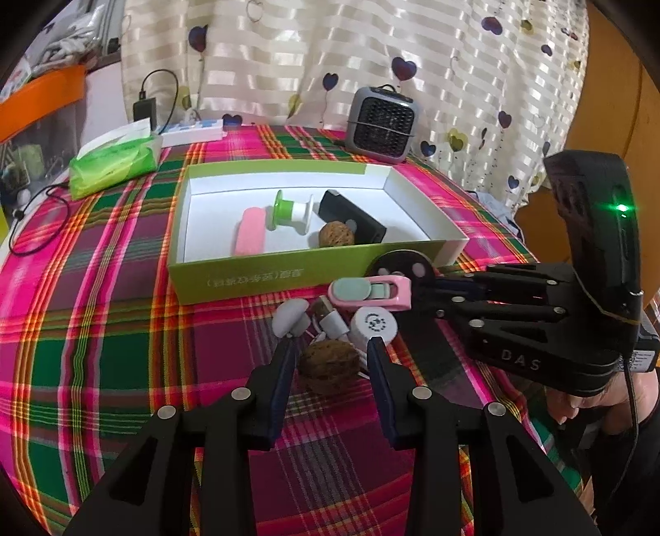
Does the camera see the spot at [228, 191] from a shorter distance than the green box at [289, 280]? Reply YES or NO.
NO

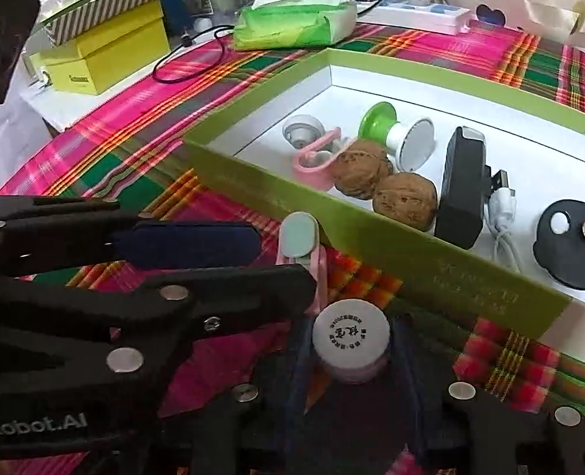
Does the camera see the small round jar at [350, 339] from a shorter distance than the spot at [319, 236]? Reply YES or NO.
YES

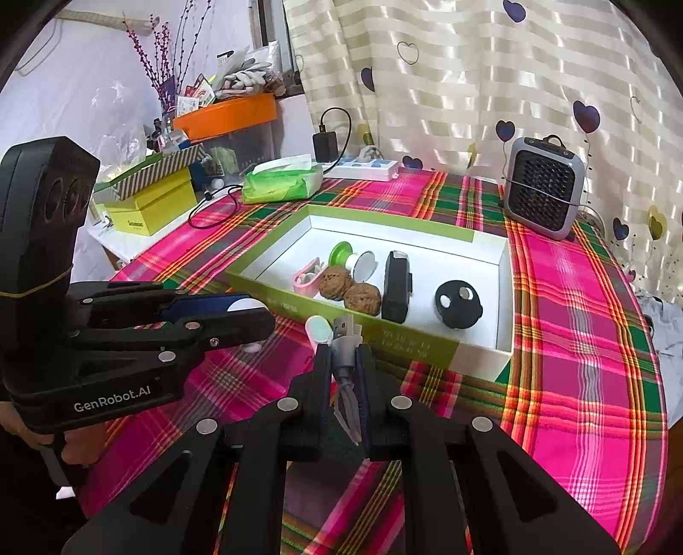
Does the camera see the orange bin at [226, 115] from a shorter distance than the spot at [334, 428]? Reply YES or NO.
NO

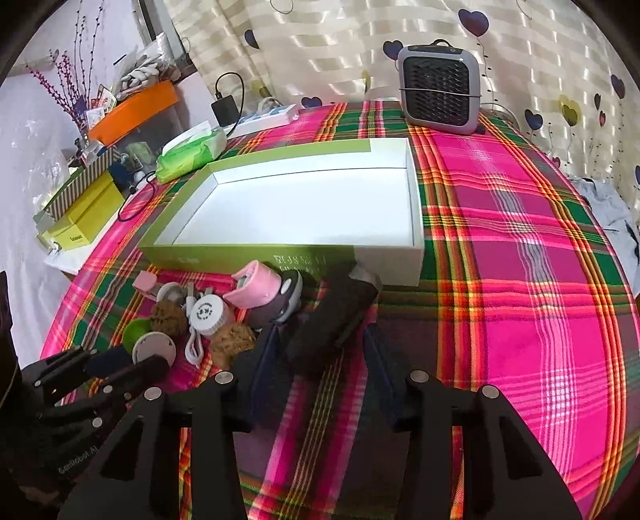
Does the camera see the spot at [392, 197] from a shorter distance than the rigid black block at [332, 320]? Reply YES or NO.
NO

